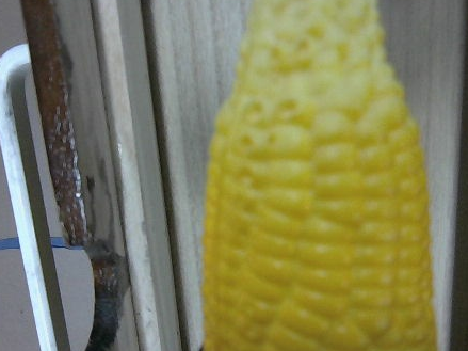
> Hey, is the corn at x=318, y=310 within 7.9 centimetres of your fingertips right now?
Yes.
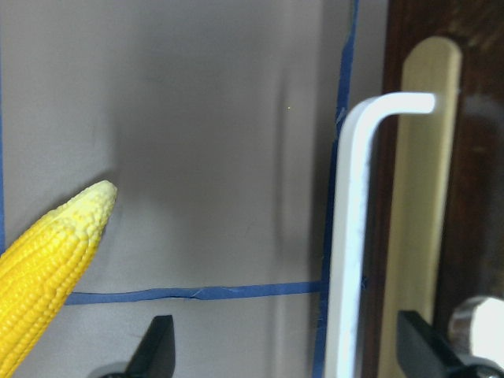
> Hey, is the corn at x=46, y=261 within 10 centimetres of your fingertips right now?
No.
